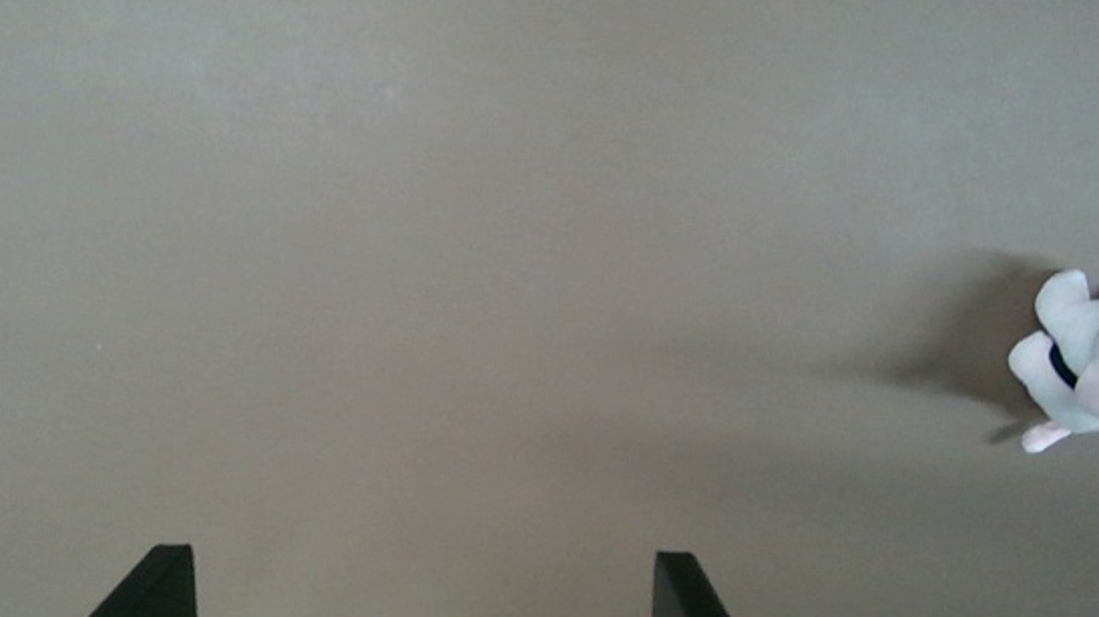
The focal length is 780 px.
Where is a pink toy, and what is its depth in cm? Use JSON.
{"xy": [1063, 366], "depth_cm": 57.6}
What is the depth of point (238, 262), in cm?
62.3
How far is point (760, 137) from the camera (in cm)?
59.5
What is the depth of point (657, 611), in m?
0.147
